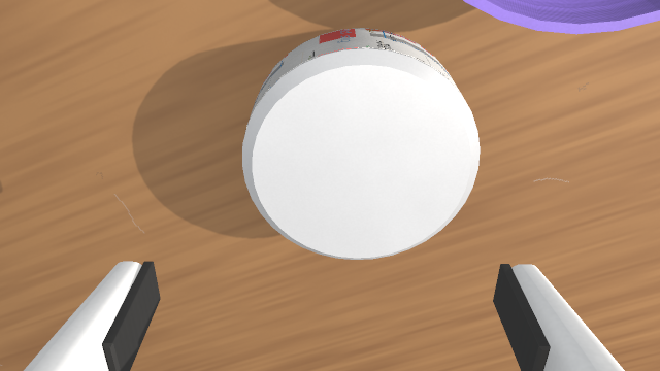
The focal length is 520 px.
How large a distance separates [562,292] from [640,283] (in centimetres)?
3.8

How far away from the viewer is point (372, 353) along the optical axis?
0.28 meters

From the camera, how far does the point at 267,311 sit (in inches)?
10.44

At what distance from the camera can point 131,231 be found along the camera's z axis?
24.0cm

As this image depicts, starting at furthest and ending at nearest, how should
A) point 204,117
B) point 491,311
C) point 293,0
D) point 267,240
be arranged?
point 491,311, point 267,240, point 204,117, point 293,0

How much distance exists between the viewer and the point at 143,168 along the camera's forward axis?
22.4 cm

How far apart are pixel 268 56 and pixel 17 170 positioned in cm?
12.1

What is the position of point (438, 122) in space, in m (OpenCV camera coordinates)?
(0.036, -0.021, 0.175)

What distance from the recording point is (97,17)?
0.19 meters

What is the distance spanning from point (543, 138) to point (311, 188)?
10.1cm

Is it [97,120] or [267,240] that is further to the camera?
[267,240]

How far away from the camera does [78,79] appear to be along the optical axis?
20.4cm

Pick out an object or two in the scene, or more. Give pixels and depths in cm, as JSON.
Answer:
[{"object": "can", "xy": [360, 145], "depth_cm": 17.9}]

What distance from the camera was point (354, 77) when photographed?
167 mm

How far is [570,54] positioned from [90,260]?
228 mm

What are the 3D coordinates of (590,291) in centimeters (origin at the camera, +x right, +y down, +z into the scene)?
(12.9, 5.2, 25.8)

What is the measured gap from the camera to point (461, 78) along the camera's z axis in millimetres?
204

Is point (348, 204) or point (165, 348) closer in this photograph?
point (348, 204)
